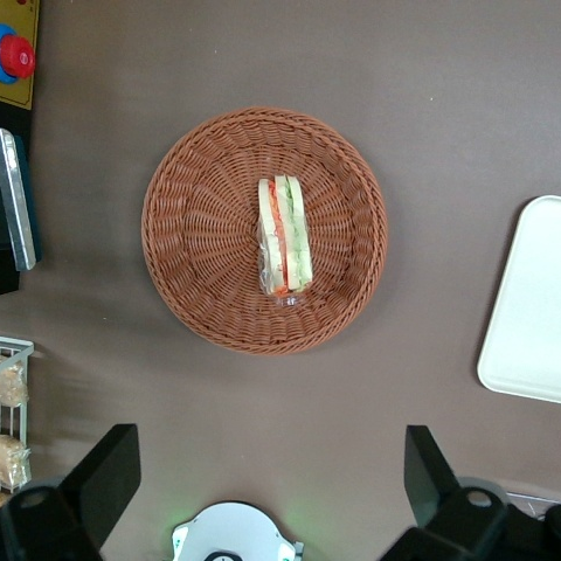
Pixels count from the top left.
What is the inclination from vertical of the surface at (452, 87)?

90 degrees

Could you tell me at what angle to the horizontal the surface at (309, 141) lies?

58 degrees

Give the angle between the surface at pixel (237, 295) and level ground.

12 degrees

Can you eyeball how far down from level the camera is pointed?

77 degrees

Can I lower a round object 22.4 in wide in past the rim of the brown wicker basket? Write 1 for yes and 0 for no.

0

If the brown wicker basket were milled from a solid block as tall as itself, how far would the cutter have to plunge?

1.8 in

